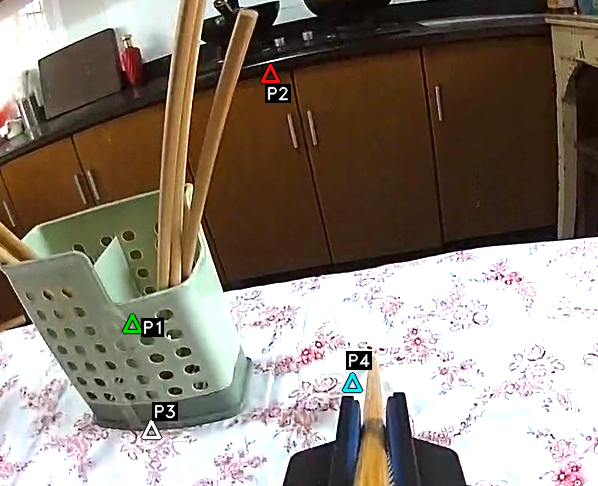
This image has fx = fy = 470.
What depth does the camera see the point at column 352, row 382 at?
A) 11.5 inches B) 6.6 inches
A
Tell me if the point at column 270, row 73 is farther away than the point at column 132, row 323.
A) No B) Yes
B
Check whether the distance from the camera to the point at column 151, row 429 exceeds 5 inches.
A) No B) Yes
B
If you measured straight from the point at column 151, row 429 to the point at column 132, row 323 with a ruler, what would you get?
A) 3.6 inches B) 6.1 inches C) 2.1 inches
A
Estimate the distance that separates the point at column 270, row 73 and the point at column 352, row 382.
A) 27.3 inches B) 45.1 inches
B
